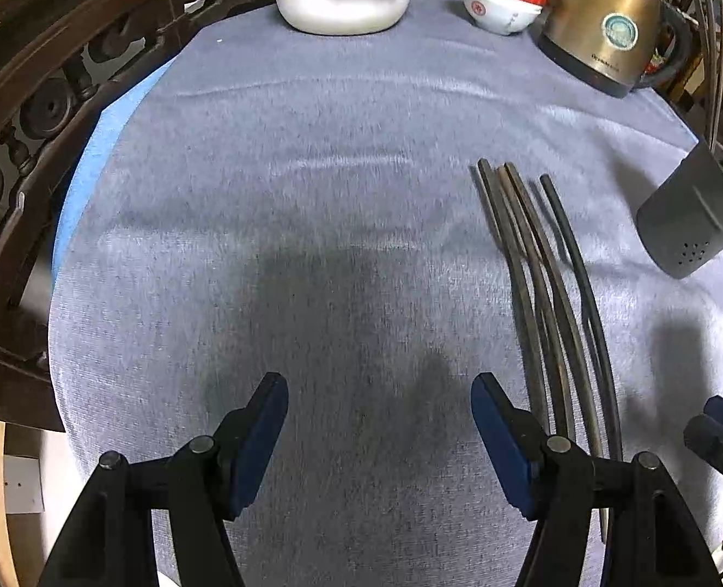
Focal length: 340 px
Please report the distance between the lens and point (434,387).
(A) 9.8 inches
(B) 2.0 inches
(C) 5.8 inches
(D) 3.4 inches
C
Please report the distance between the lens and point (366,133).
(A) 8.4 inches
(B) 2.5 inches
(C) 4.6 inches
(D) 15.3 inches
A
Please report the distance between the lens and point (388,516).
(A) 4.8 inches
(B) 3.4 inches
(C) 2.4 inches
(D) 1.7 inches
A
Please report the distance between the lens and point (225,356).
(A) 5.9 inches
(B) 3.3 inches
A
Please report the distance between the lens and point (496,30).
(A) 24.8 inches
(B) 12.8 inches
B
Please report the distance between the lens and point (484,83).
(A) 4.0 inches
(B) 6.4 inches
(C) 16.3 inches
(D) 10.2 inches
D
